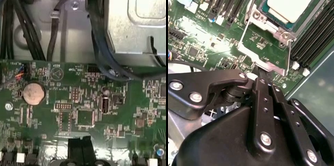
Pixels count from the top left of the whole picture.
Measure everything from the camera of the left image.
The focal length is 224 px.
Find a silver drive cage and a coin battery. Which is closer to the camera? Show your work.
Silver drive cage: at (150, 3), depth ≈ 12.4 cm
Coin battery: at (33, 93), depth ≈ 20.3 cm
Compare the depths: 12.4 < 20.3
Closer: silver drive cage
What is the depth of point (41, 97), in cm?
20.3
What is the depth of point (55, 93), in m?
0.208
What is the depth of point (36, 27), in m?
0.227
